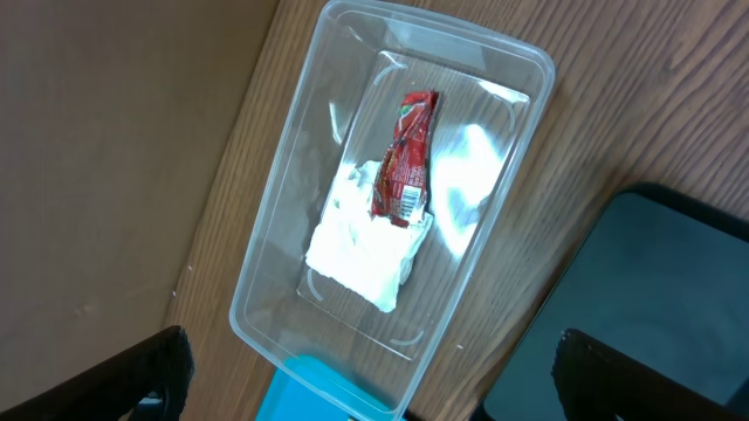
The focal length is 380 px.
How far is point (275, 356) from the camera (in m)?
0.35
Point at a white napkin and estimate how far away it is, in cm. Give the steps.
Pixel: (363, 249)
Opposite edges: (323, 211), (416, 252)
Size in pixels = √((416 − 323)² + (252 − 211)²) = 102 px
Real size ≈ 11.3 cm
Distance = focal length × real size ÷ size in pixels = 380 × 11.3 ÷ 102 = 42.1 cm
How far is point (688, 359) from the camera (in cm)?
30.8
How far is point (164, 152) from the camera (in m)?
0.40
